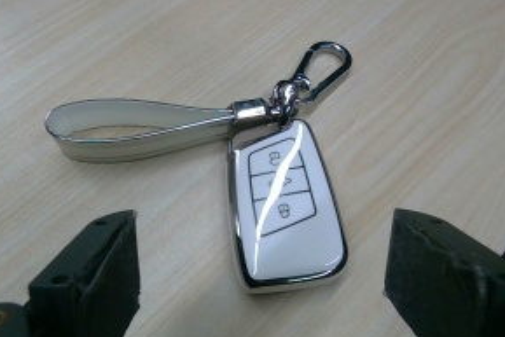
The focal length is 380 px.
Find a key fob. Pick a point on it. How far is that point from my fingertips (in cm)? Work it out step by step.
Where the fingertips would meet: pixel (266, 231), depth ≈ 11.4 cm
Key fob: pixel (287, 227), depth ≈ 13.2 cm
Ahead = object depth − fingertip depth = 13.2 − 11.4 = 1.8 cm
Right of the fingertips ≈ 0.9 cm
Down from the fingertips ≈ 0.0 cm
Straight-line distance = √(ahead² + right² + down²) = √(1.8² + 0.9² + 0.0²) = 2.0 cm
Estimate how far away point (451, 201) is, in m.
0.156
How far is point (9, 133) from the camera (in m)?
0.162
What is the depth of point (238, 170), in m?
0.145
